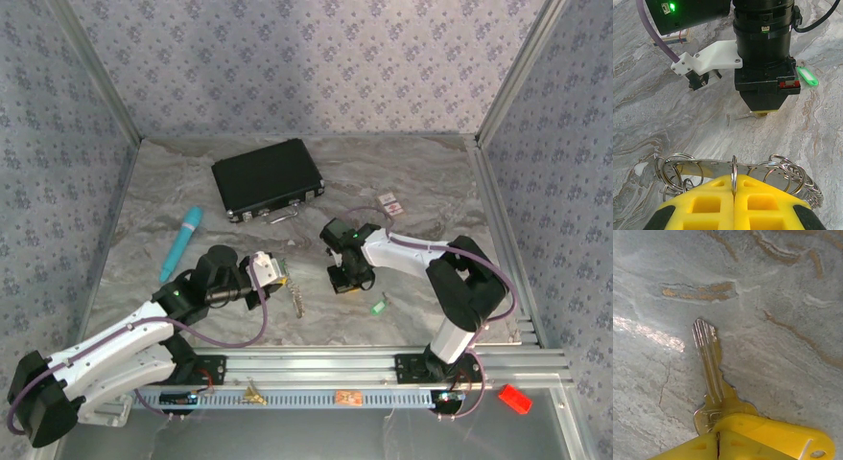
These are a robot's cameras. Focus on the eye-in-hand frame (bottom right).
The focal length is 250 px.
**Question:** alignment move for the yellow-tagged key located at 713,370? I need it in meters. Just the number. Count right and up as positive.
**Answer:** [-0.002, +0.028]

